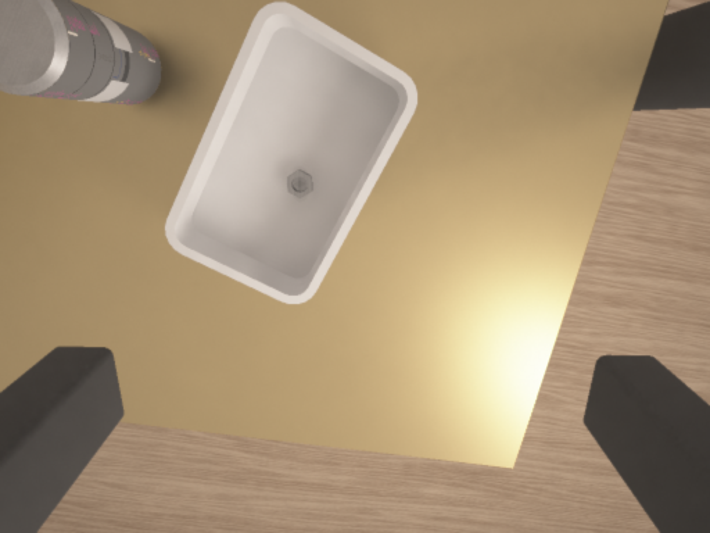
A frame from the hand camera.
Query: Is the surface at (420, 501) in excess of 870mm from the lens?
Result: Yes
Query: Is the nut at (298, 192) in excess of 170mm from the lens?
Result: Yes
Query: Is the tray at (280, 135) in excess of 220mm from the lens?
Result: Yes
